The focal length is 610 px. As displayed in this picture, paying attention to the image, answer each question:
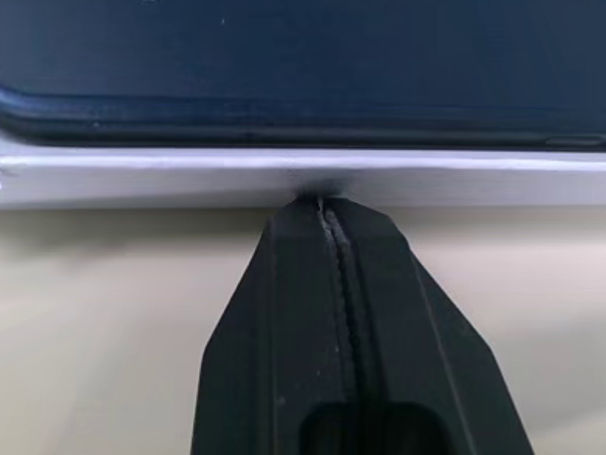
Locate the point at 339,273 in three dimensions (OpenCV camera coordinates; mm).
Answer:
(4, 5, 73)

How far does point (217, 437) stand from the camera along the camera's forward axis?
5.8cm

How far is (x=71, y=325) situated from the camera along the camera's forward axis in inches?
3.65

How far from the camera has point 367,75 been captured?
93 millimetres

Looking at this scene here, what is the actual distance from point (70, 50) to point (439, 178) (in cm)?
5.9

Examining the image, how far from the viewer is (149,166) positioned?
0.273 feet

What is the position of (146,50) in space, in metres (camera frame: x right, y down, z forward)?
(-0.022, -0.025, 0.084)

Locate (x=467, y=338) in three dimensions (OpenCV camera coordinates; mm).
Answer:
(18, 12, 68)

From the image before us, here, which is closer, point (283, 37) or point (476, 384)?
point (476, 384)

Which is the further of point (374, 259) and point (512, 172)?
point (512, 172)

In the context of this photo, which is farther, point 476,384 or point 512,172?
point 512,172

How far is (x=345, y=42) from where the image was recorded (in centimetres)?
9.4

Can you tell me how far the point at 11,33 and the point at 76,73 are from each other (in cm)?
1.0

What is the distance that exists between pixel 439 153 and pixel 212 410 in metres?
0.055

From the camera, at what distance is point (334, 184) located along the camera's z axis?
0.095 metres

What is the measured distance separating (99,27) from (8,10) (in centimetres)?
1.2

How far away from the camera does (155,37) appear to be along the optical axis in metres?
0.085

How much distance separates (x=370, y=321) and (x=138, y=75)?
0.047 m

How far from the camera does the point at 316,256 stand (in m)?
0.074

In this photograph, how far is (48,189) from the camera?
0.284ft
